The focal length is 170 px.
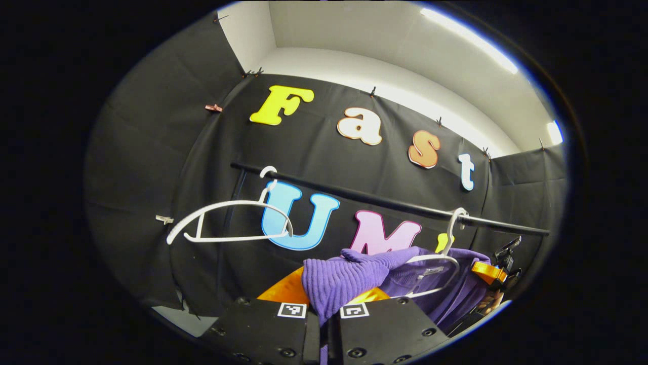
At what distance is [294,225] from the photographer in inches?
26.32

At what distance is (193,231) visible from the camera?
2.090 ft

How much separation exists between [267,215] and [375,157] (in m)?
0.588

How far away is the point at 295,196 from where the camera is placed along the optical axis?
0.692m

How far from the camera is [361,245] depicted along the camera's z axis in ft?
2.141

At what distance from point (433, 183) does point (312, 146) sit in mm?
661

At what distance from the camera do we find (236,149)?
0.728 meters

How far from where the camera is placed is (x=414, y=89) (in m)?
1.152

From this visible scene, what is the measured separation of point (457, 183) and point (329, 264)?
1.002 meters

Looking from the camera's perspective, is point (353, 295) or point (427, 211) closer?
point (353, 295)

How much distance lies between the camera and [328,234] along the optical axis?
2.177 ft

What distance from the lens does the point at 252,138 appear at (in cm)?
73.9

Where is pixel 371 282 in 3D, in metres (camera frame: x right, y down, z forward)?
(0.032, 0.072, 0.088)

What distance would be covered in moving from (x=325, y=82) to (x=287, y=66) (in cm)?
86.7

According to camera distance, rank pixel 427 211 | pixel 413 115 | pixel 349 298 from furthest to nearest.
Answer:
pixel 413 115 > pixel 427 211 > pixel 349 298

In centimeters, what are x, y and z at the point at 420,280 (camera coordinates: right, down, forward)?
(12.7, 14.0, 15.0)

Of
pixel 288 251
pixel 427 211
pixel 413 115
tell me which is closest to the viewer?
pixel 427 211

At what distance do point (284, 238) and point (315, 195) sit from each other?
0.253 metres

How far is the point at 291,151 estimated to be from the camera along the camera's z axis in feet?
2.390

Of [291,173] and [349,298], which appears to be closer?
[349,298]

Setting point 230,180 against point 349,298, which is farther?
point 230,180

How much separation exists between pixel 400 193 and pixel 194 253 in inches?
46.69

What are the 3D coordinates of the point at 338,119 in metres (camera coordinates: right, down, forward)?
(0.077, -0.392, 0.770)
